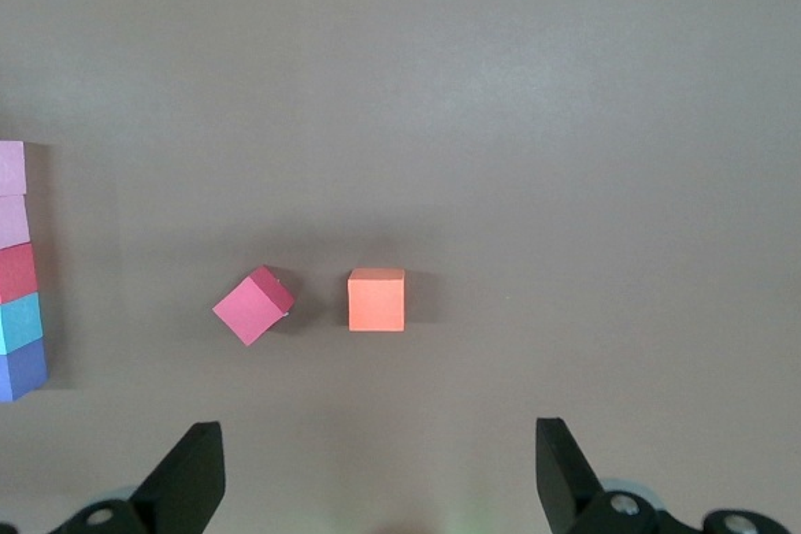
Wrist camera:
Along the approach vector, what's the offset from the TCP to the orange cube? 424 millimetres more.
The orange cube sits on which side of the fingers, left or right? Left, as far as I can tell.
